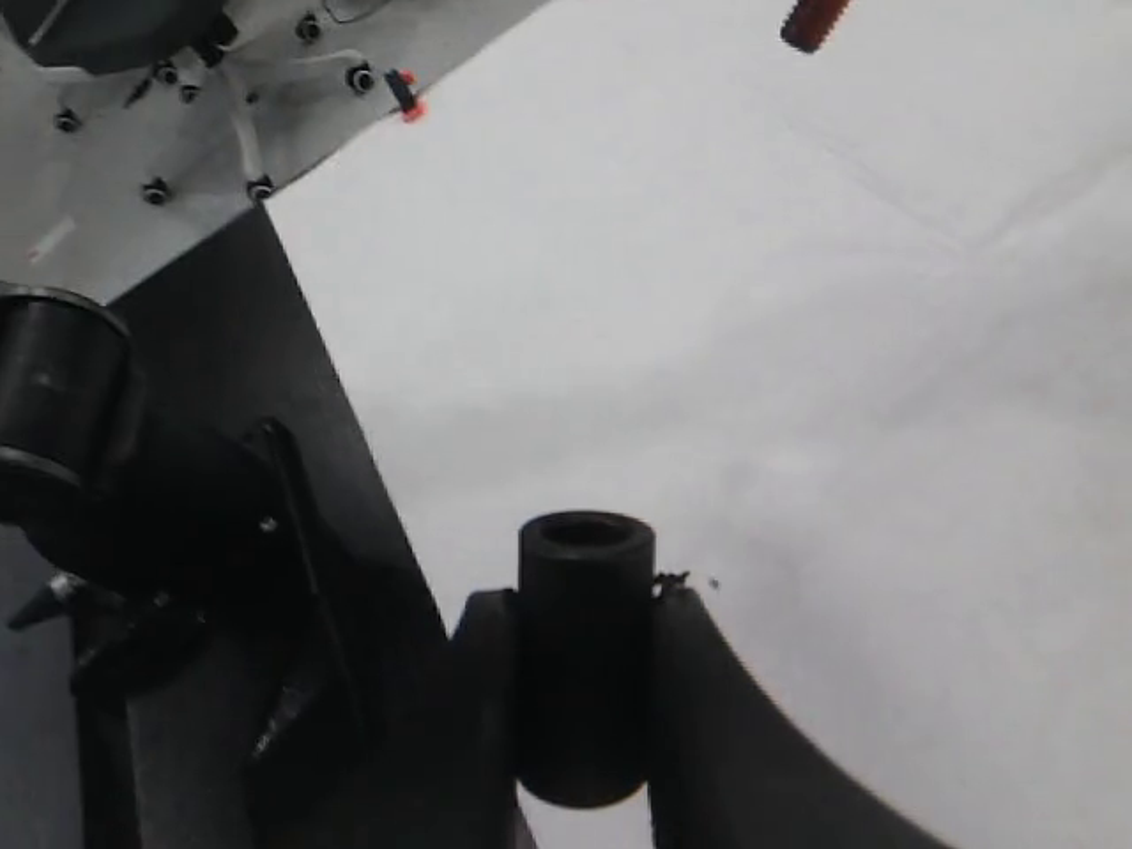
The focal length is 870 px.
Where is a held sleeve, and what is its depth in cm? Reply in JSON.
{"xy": [584, 657], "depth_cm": 10.4}
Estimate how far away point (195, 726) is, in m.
0.441
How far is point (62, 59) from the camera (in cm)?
188.5
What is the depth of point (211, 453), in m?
0.461
